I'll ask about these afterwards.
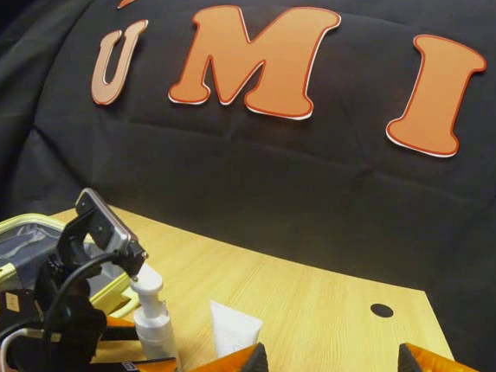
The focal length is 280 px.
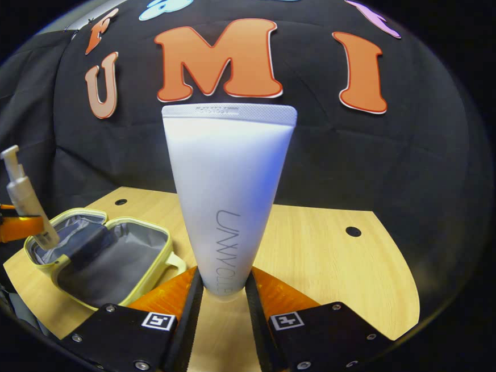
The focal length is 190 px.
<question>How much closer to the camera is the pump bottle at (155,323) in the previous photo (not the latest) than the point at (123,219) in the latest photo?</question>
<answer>0.11 m</answer>
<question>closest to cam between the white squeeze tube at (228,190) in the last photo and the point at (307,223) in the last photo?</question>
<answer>the white squeeze tube at (228,190) in the last photo</answer>
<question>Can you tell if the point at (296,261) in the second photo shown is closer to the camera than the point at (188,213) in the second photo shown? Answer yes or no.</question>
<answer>no</answer>
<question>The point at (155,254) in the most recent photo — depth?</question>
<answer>about 0.36 m</answer>
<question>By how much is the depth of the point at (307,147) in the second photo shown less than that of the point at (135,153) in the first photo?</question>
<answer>0.26 m</answer>
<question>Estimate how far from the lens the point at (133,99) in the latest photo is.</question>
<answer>about 0.45 m</answer>
